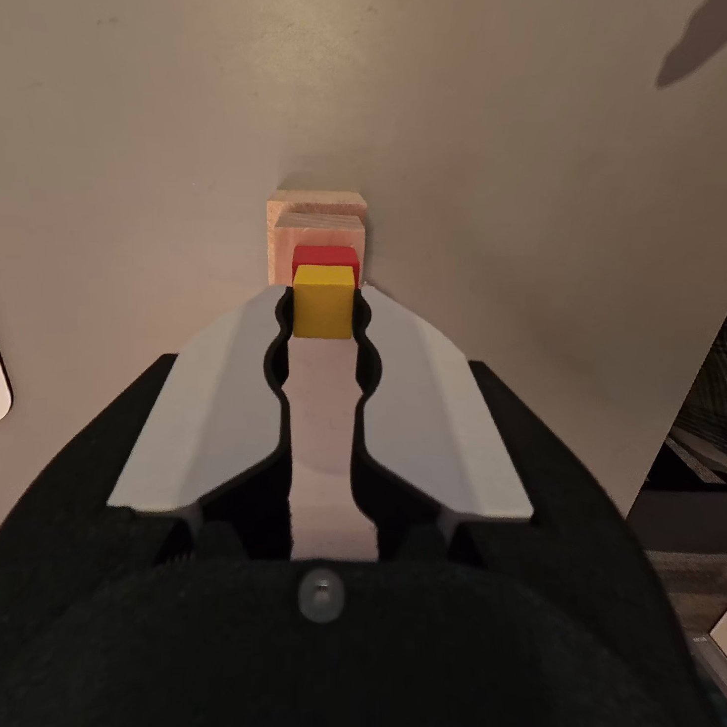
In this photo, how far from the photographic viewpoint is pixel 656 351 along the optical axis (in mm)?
319

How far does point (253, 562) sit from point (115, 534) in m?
0.023

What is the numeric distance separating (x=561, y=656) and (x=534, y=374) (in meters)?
0.289

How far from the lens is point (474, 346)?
0.301m

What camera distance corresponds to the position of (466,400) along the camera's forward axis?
87 millimetres

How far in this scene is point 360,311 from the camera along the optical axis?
0.387 feet

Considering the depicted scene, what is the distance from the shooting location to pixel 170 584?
0.051 metres

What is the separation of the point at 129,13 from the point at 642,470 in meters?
0.492

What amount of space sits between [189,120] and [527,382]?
0.293 metres

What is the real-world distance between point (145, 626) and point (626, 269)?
0.324 m

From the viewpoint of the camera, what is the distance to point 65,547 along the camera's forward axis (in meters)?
0.056

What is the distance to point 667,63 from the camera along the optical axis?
0.721ft

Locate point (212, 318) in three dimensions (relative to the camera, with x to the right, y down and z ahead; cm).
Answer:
(-10.6, -3.3, 26.7)

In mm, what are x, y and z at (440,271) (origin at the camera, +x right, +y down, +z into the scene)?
(50, -64, 268)

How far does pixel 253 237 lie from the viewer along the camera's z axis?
9.53 inches

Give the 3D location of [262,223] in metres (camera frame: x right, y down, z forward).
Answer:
(-0.064, -0.089, 0.238)

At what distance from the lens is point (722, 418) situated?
38.2 cm
